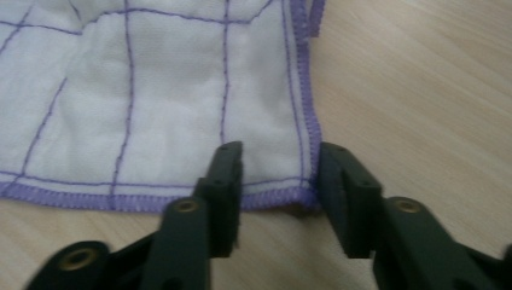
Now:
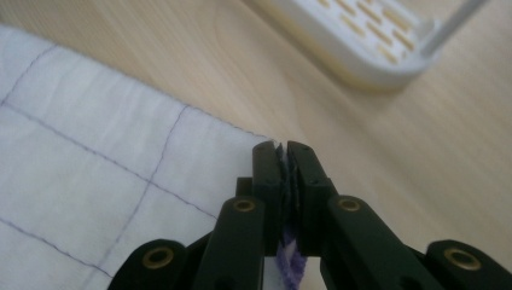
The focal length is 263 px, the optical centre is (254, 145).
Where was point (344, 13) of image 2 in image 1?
out of view
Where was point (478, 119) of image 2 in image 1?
out of view
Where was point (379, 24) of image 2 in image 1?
out of view
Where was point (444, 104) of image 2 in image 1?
out of view
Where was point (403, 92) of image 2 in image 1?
out of view
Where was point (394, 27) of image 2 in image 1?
out of view
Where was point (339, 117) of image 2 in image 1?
out of view
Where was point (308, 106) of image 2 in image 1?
out of view
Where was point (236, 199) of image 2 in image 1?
on the gripper
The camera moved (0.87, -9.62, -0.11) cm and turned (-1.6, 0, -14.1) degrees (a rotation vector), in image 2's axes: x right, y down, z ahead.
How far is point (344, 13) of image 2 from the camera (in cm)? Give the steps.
In image 1: out of view, so can't triangulate
Depth ≈ 17.3 cm
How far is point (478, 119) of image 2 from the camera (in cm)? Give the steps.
In image 1: out of view, so can't triangulate
Depth ≈ 16.7 cm
